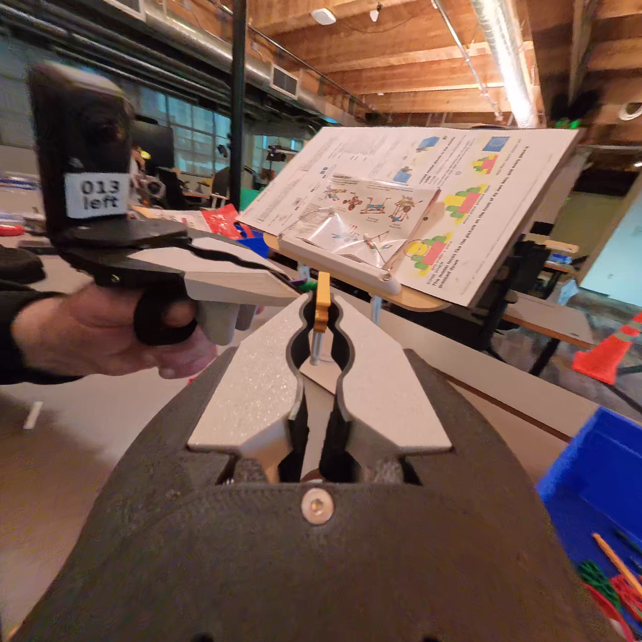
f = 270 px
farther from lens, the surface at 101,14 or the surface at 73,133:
the surface at 101,14
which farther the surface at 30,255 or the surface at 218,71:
the surface at 218,71
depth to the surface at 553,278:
3.41 m
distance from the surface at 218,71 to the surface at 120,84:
1.72 m
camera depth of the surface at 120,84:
4.72 m
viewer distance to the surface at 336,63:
4.60 m
